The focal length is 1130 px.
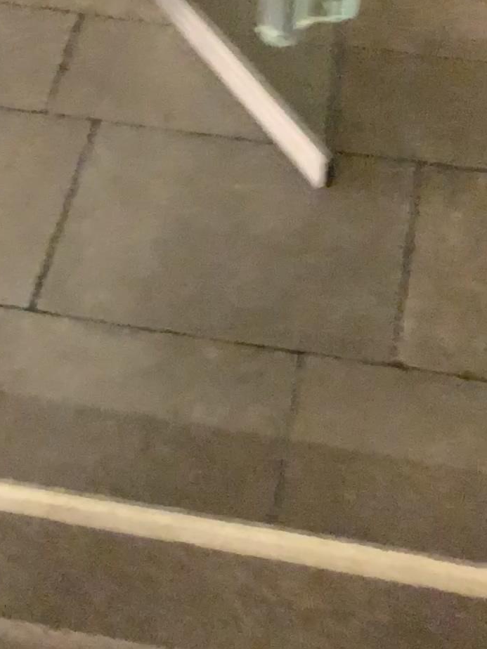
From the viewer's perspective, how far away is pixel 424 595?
1.88 metres

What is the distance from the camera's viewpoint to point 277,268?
2.43m

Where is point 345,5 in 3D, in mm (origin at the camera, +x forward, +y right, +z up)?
(2531, 232, 726)

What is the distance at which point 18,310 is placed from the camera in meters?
2.37

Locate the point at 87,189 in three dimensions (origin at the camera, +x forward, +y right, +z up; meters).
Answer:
(2.55, -0.36, 0.31)

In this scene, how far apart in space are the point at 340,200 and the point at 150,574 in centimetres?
102

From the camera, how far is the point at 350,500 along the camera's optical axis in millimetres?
2123

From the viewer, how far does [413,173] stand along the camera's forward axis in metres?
2.59

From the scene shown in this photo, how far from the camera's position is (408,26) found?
2.85 meters

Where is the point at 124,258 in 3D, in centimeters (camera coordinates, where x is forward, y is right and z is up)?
(245, -26, 14)

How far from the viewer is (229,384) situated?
2269mm

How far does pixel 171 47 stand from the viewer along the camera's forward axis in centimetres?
280

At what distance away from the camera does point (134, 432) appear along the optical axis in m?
2.21
